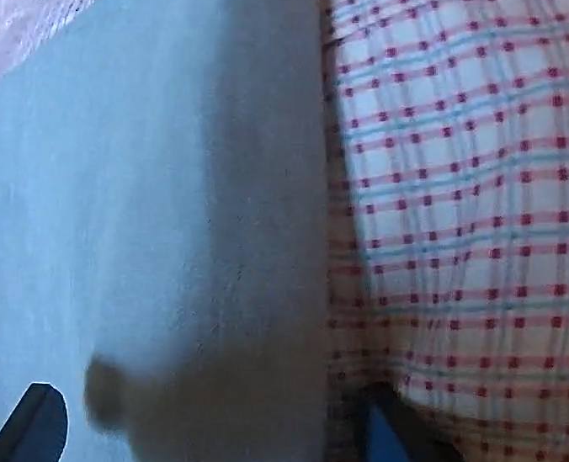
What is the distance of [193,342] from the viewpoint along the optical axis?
0.332 feet

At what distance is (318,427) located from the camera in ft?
0.327

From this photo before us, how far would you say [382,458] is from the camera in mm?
91

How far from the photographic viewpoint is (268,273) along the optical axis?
10.3 centimetres

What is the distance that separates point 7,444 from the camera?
0.079 m

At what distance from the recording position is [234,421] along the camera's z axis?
0.097 meters

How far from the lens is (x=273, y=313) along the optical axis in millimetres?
102

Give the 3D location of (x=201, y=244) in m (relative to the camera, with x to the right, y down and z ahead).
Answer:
(-0.017, 0.003, 0.103)

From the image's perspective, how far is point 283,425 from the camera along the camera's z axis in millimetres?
98

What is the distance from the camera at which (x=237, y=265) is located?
0.102 metres
